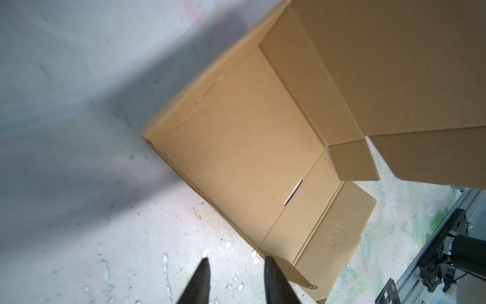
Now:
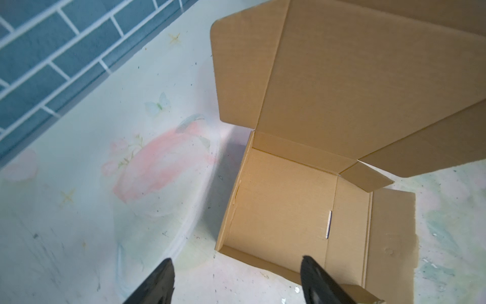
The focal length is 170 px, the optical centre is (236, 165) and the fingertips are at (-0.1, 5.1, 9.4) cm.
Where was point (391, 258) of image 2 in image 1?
[330, 249]
